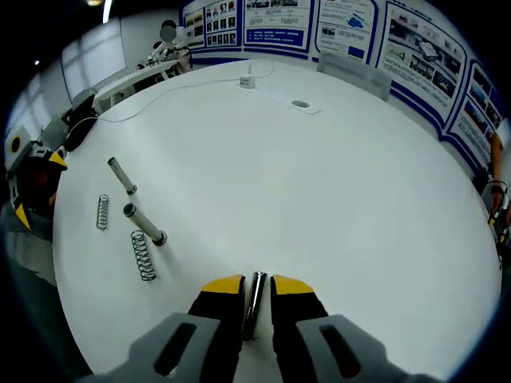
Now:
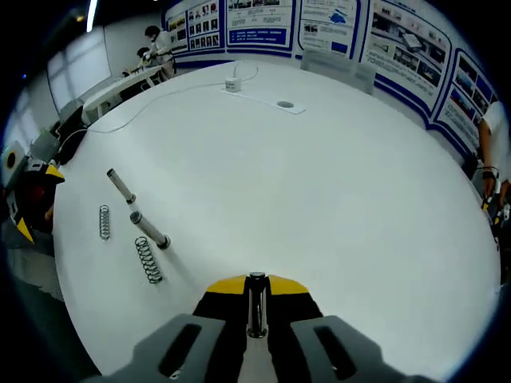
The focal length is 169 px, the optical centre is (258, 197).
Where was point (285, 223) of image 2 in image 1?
[292, 228]
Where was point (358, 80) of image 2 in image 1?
[373, 86]
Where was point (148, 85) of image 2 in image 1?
[163, 78]
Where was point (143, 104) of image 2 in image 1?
[155, 96]
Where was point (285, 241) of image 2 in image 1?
[291, 247]
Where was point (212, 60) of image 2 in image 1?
[229, 57]
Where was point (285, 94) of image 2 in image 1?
[300, 94]
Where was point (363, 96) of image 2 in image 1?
[379, 103]
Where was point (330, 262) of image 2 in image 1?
[337, 273]
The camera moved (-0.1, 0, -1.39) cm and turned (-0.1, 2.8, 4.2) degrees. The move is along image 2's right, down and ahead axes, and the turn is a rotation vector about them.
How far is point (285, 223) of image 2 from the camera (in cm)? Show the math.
Same point in image 1: (292, 228)
Lens distortion: small
Without the rotation = (292, 228) rotated by (0.1, -2.8, -4.2) degrees = (286, 225)
Parallax in y = 225 - 223 = 2 px, too small to triangulate
Depth by eye ≈ 17.7 cm
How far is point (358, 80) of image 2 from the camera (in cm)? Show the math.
Same point in image 1: (373, 86)
Lens distortion: too large to triangulate
Depth by eye ≈ 62.9 cm
